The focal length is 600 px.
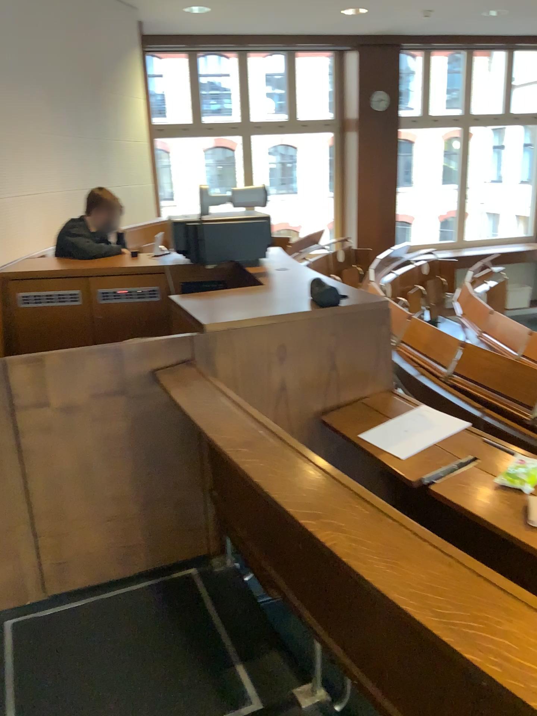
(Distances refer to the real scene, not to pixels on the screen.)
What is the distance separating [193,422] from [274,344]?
2.06 feet

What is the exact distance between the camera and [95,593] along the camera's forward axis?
2023 millimetres

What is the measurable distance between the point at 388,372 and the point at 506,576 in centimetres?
89

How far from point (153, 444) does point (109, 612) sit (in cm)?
55

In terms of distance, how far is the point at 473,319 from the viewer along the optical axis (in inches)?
171

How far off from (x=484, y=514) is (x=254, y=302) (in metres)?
1.15

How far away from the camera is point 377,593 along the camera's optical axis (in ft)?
3.10

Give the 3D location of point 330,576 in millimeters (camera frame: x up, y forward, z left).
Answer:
(-513, 1353, -142)

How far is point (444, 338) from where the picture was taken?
318 centimetres

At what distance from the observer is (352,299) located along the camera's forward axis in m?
2.19

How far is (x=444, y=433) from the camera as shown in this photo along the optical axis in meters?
1.92

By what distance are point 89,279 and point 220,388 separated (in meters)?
1.87

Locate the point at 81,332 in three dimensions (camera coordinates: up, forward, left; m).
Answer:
(0.10, 3.31, 1.03)

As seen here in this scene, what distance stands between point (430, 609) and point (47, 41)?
440cm

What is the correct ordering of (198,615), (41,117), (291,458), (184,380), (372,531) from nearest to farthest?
(372,531) < (291,458) < (184,380) < (198,615) < (41,117)

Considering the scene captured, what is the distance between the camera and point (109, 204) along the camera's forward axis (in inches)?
152

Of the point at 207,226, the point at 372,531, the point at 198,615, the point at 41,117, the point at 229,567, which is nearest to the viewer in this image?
the point at 372,531

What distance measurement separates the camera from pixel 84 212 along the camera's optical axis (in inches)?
152

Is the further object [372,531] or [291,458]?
[291,458]

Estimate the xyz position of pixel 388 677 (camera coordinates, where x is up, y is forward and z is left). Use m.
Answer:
(-0.67, 1.23, -0.25)

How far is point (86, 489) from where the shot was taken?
1.97m

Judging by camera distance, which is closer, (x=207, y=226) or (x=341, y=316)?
(x=341, y=316)

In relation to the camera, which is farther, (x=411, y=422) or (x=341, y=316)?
(x=341, y=316)
